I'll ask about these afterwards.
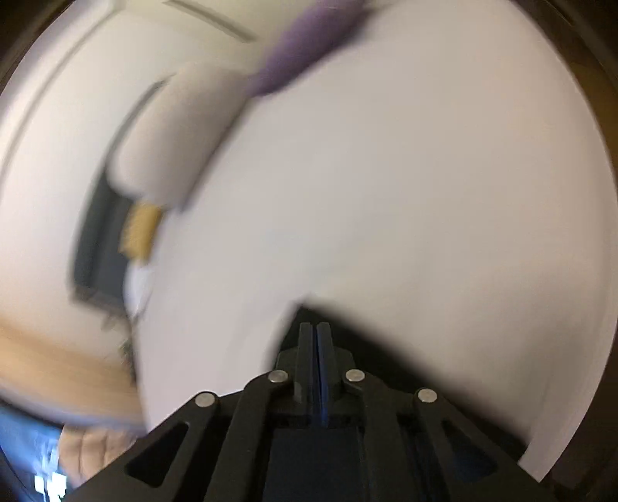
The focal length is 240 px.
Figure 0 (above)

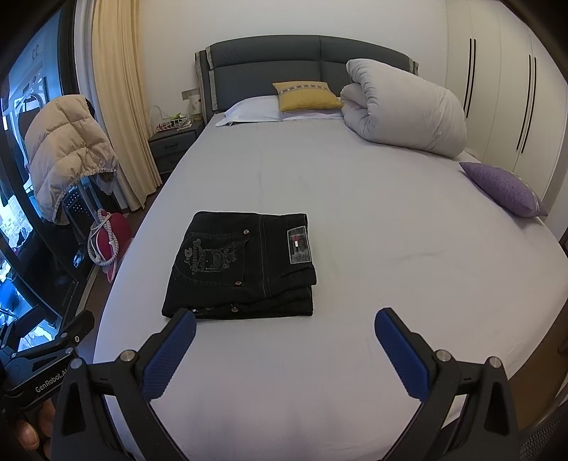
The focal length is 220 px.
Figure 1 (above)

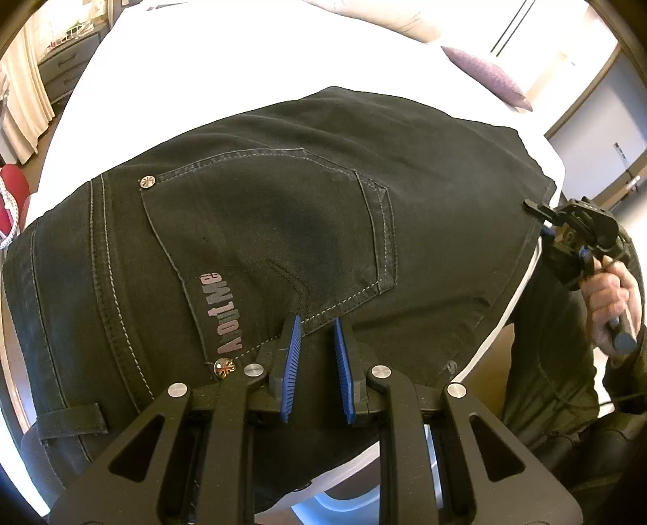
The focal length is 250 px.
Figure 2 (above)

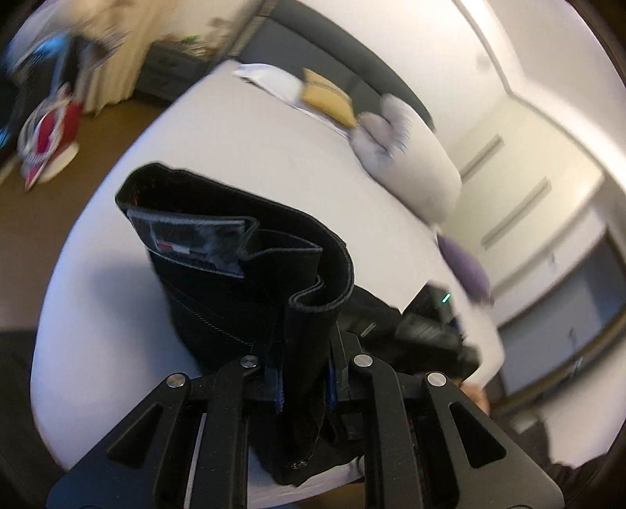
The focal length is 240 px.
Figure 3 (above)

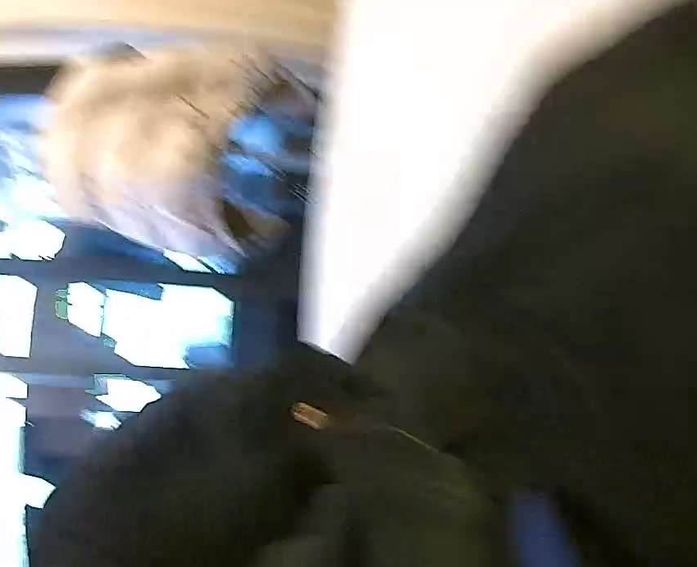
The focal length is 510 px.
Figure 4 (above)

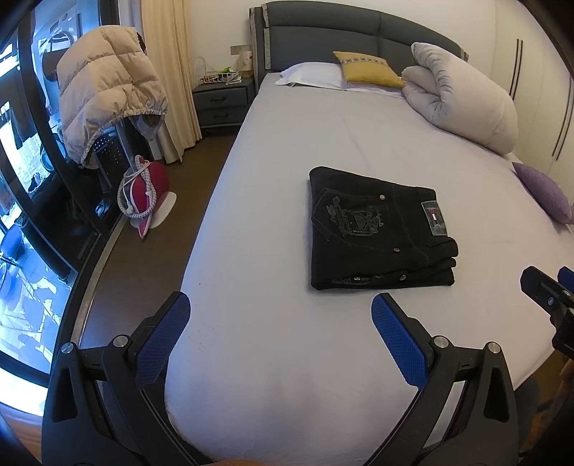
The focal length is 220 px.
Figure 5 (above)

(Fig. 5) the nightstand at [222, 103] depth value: 154.5 centimetres
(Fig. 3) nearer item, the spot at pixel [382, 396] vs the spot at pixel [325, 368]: the spot at pixel [382, 396]
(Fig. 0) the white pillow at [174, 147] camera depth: 58.7 centimetres
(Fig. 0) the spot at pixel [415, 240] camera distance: 14.6 centimetres
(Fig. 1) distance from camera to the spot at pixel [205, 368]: 24.1 centimetres
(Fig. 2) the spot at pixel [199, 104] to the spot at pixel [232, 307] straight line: 22.4 centimetres
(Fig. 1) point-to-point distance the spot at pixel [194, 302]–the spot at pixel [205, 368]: 9.2 centimetres
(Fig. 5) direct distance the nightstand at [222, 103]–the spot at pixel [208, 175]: 64.1 centimetres
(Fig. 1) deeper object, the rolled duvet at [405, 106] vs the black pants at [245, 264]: the rolled duvet
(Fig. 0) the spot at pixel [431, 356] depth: 11.3 centimetres
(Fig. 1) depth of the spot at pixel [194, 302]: 27.7 centimetres
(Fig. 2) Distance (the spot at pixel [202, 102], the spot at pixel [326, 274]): 23.1 centimetres
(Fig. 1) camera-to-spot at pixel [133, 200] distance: 145.5 centimetres
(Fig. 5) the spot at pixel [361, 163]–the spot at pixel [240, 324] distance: 41.7 centimetres
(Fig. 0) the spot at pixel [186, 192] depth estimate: 68.8 centimetres
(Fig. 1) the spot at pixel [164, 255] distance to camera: 40.7 centimetres
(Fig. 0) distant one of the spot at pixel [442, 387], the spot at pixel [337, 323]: the spot at pixel [337, 323]
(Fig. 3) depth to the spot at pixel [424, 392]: 6.3 centimetres
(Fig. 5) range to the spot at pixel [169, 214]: 124.1 centimetres
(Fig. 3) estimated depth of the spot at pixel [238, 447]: 4.4 centimetres
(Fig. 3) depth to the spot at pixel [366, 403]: 6.4 centimetres
